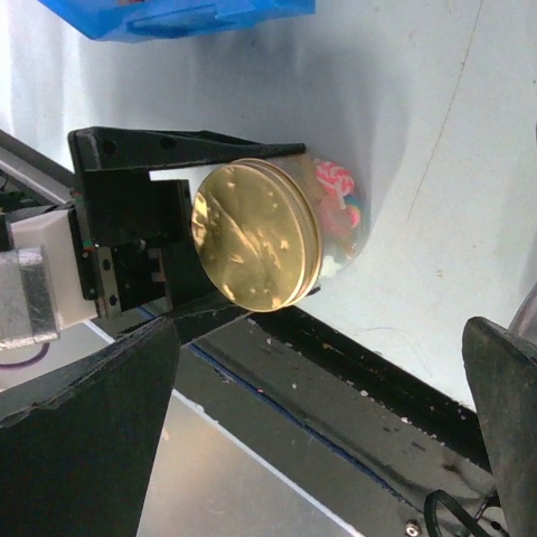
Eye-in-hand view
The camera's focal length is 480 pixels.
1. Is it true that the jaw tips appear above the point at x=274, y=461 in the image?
Yep.
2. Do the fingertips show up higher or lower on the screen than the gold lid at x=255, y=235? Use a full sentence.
The fingertips are lower in the image.
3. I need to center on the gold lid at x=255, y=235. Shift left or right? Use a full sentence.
To center on the gold lid at x=255, y=235, the arm must translate left.
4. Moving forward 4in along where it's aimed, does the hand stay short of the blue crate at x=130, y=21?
yep
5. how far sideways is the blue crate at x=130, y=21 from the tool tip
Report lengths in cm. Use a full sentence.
The horizontal offset in the image from the tool tip to the blue crate at x=130, y=21 is 11.0cm to the left.
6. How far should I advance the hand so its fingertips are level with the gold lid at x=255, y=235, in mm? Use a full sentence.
Depth-wise, along the approach, the gold lid at x=255, y=235 lies in front of the fingers by 94mm.
